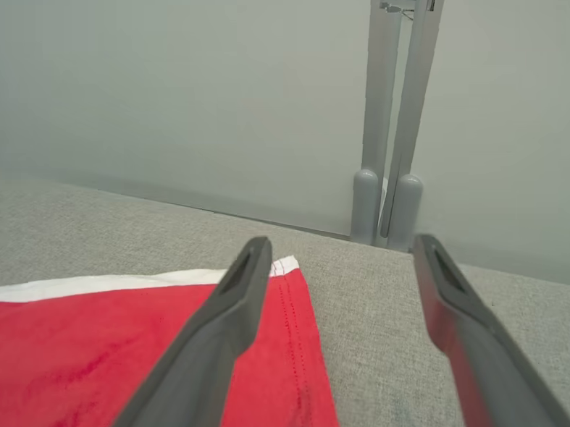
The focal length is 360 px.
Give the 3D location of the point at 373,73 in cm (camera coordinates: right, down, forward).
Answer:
(11.5, -18.1, 45.4)

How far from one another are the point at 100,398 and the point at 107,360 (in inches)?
0.86

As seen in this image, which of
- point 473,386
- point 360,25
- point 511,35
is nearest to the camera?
point 473,386

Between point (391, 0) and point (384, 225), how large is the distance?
35.0 centimetres

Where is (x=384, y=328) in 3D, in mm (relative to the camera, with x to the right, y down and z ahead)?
(66, 76, 227)

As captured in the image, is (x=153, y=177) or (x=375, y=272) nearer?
(x=375, y=272)

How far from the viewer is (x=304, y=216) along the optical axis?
66.6 cm

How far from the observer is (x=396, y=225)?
1.961 feet

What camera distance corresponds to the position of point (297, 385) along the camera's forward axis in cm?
18.9

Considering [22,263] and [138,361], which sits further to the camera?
[22,263]

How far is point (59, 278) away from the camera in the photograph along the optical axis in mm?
278

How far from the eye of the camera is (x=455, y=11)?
1.238ft

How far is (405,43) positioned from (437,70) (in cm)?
5.2

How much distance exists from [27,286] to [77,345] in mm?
79

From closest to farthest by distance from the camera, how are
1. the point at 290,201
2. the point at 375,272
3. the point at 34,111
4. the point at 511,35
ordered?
the point at 375,272 < the point at 511,35 < the point at 290,201 < the point at 34,111

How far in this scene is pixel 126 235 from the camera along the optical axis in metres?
0.319

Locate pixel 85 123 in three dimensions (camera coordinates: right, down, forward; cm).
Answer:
(-36.8, -16.8, 71.3)

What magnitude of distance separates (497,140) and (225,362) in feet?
1.603

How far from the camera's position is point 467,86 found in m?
0.421

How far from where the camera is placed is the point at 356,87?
1.557 ft

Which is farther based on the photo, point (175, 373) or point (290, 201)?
point (290, 201)

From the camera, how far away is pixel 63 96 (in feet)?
2.258

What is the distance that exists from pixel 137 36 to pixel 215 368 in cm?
59.1
